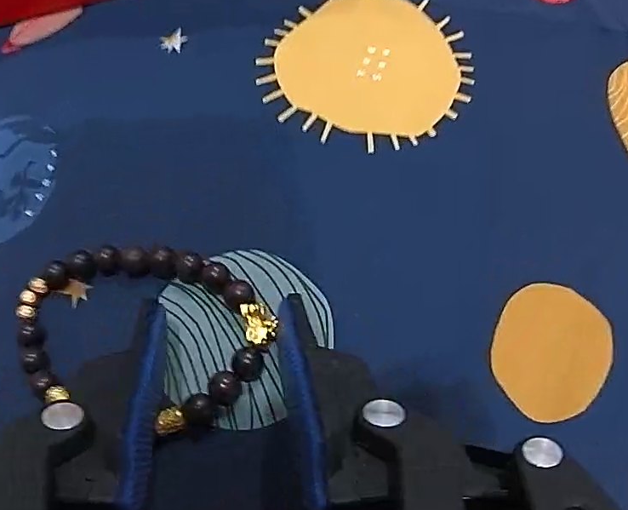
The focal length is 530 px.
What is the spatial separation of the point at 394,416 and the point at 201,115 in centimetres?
11.4

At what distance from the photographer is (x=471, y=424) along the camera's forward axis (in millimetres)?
117

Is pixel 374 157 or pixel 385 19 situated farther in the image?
pixel 385 19

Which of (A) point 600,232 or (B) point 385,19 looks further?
(B) point 385,19

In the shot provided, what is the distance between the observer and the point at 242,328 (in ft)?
0.431

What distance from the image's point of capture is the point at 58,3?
0.602 ft

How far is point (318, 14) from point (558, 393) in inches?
5.63

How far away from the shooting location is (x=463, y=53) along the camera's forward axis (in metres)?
0.162

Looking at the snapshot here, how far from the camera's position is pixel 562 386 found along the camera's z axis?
0.389 feet

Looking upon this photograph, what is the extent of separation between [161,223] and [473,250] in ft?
0.282

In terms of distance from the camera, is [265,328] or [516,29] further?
[516,29]

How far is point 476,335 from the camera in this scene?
126 millimetres

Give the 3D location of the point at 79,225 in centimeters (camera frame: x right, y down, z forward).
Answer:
(-7.0, -0.8, 14.6)

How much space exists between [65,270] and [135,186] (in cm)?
3.3

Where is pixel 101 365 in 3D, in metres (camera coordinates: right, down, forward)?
(-0.038, 0.021, 0.091)

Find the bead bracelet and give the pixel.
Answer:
(136, 321)

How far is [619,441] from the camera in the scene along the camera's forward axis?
0.364ft

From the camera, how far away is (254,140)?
15.3 centimetres
